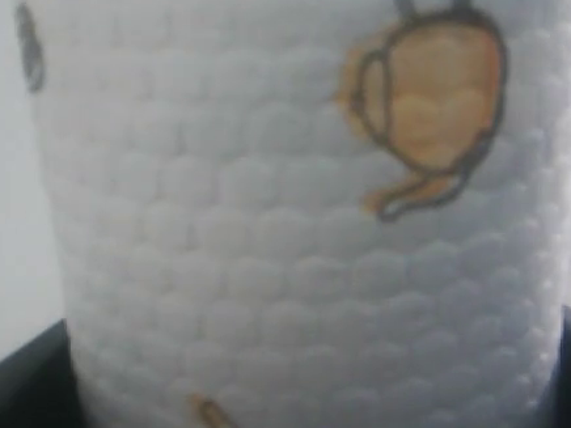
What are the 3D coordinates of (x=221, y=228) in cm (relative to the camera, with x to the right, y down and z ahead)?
(-0.6, 0.1, 6.6)

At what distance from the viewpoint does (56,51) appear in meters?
0.068

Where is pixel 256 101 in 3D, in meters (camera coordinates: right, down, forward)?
(-0.003, -0.011, 0.061)

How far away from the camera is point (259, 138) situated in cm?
6.2

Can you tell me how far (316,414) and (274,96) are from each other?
0.112 feet

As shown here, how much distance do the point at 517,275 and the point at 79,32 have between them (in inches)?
2.12

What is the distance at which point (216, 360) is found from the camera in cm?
7.0

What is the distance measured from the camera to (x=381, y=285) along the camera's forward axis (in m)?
0.067

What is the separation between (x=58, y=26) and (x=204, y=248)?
2.7 cm

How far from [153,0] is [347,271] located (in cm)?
3.2

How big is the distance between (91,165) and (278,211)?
0.85 inches

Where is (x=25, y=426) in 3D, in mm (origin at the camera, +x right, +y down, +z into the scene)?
(-31, 25, 80)

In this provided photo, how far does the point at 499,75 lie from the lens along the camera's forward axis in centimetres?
6.4

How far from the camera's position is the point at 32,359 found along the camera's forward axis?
86 millimetres

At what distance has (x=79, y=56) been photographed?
0.218 ft

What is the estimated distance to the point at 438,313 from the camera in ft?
0.226

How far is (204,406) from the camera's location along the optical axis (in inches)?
2.86
